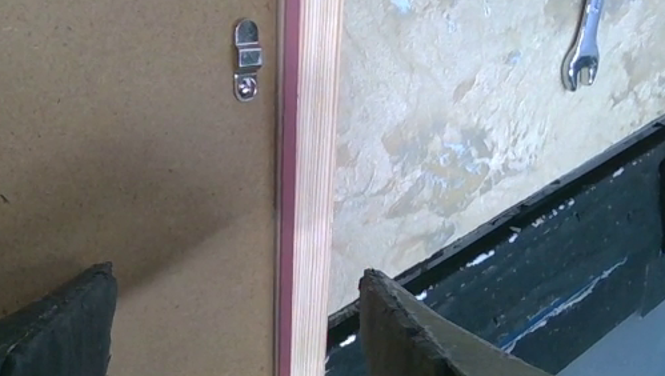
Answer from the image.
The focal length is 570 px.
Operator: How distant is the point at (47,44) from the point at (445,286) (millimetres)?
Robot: approx. 204 mm
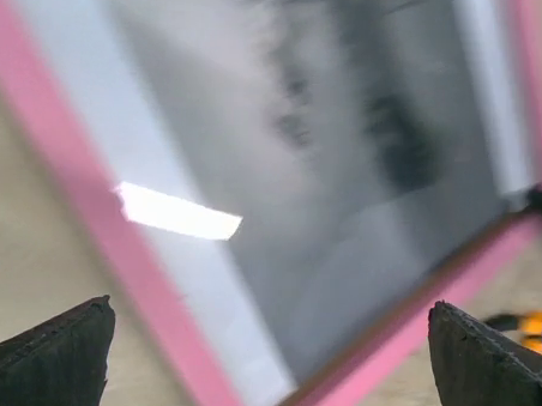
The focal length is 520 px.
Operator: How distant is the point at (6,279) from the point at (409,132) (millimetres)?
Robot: approx. 253 mm
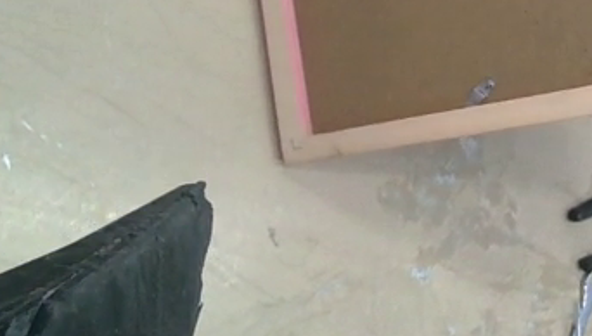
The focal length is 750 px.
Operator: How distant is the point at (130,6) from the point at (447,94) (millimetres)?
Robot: approx. 181 mm
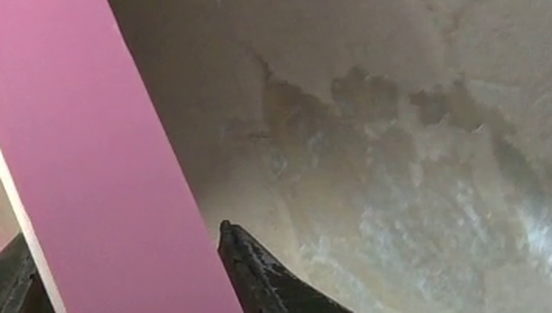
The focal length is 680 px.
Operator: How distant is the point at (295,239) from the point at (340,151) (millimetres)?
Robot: approx. 38 mm
